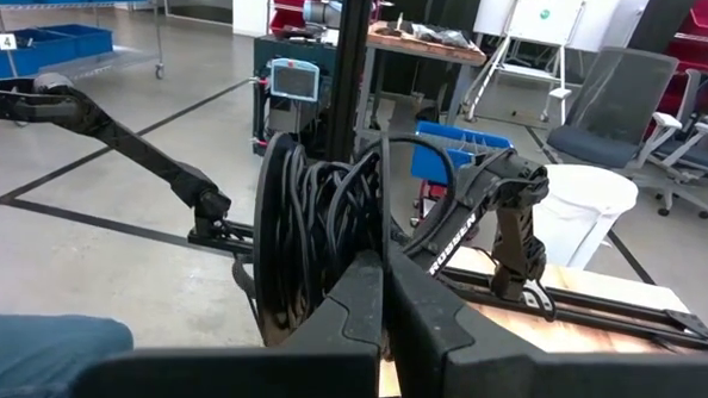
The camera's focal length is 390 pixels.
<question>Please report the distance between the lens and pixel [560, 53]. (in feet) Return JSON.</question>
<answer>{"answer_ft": 14.4}</answer>
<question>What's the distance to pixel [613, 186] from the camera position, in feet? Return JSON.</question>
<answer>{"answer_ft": 5.8}</answer>
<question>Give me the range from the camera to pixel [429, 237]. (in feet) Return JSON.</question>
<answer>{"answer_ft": 1.3}</answer>
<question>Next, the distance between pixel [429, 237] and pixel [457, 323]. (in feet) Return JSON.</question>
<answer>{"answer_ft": 1.1}</answer>
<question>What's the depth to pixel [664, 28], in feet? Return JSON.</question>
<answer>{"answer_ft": 12.5}</answer>
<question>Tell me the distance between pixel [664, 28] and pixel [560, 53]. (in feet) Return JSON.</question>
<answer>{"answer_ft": 3.0}</answer>
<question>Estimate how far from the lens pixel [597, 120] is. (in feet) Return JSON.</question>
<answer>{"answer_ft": 9.1}</answer>
